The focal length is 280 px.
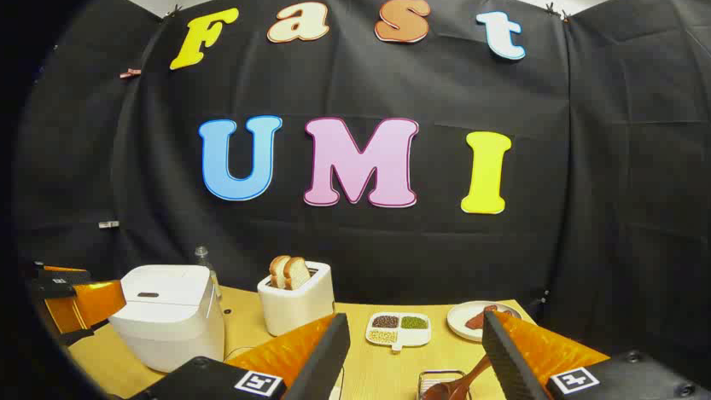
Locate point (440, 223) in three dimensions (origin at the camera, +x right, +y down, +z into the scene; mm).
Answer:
(274, 89, 857)

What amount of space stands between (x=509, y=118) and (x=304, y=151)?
0.722 m

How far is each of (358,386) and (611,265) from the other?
86.3cm

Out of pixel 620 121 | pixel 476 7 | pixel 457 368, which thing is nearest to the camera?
pixel 457 368

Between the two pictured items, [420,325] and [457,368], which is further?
[420,325]

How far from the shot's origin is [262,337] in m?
0.590

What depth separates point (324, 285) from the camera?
2.239ft

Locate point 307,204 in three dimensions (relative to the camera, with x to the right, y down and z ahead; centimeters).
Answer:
(-15.4, 1.6, 87.2)

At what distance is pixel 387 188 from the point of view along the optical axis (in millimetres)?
860

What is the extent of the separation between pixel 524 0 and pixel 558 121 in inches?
31.28

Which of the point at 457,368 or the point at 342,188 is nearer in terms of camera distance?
the point at 457,368

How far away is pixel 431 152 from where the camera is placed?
0.845 metres

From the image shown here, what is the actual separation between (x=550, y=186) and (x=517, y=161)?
0.589 ft

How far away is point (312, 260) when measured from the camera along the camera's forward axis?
2.906ft

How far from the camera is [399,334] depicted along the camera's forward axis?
59.0cm

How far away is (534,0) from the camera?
79.9cm

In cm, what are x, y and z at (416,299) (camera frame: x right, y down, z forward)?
(19.7, 39.3, 87.4)

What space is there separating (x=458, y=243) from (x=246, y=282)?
768 millimetres

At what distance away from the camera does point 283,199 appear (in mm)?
874

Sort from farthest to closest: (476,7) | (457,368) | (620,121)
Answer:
1. (476,7)
2. (620,121)
3. (457,368)

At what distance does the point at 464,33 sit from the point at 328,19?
0.529 m

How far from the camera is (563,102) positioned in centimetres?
80.4
